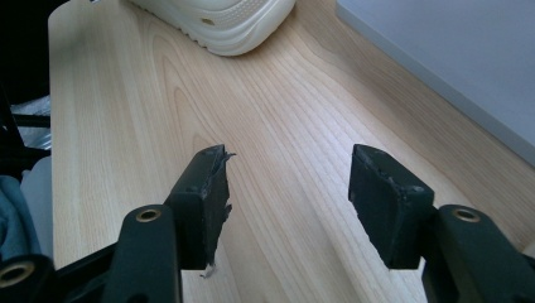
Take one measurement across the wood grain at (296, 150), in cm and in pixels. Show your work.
Actual size ≈ 34.4 cm
Opposite edges: (53, 150), (509, 150)
Size in the image = 509 − 53 = 456 px
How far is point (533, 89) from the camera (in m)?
0.163
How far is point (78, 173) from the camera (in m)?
0.225
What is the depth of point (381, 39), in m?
0.211
